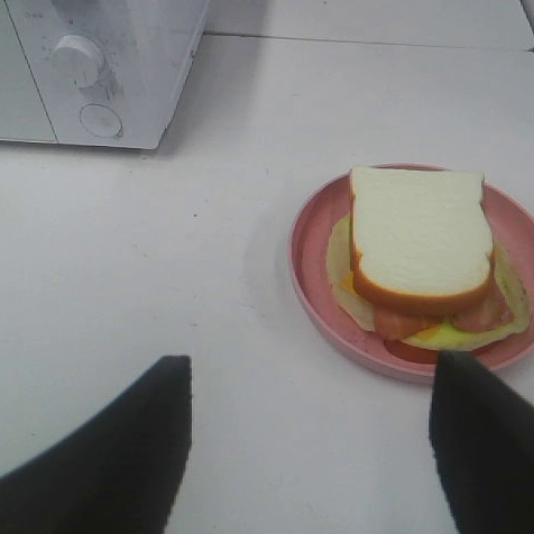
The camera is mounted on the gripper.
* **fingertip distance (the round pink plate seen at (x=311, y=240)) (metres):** 0.330
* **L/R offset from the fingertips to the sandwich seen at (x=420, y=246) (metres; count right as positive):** 0.083
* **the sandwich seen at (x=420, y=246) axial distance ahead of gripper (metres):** 0.272
